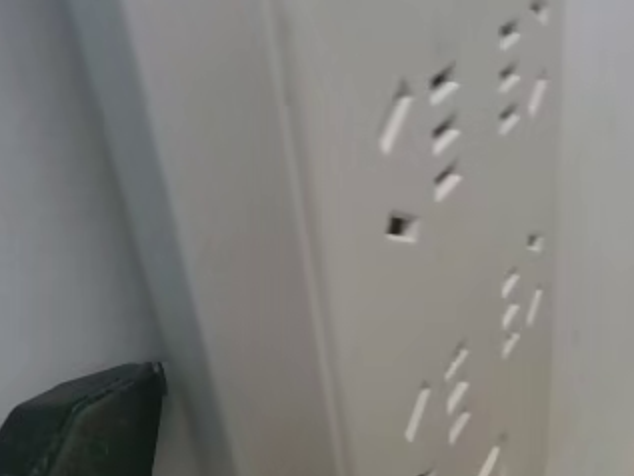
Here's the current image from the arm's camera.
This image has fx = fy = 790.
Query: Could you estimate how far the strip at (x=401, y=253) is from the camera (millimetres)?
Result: 99
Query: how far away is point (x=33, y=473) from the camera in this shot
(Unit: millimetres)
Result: 69
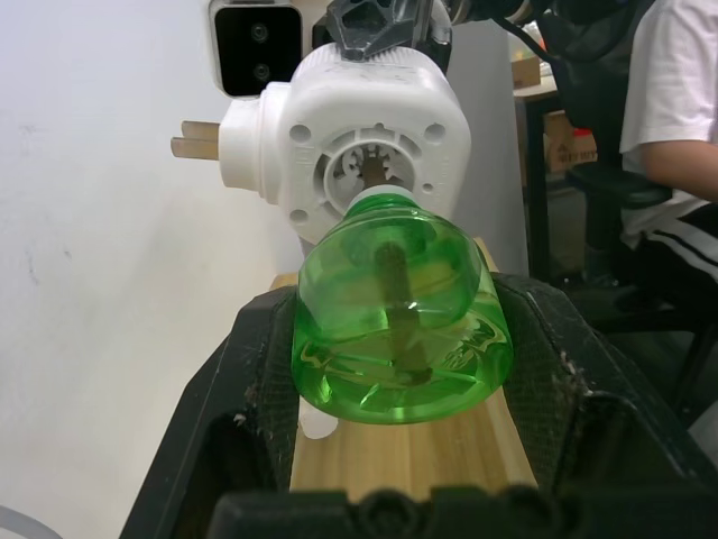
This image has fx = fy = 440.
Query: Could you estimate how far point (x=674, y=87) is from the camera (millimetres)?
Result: 804
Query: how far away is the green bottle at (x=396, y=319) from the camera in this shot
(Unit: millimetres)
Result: 82
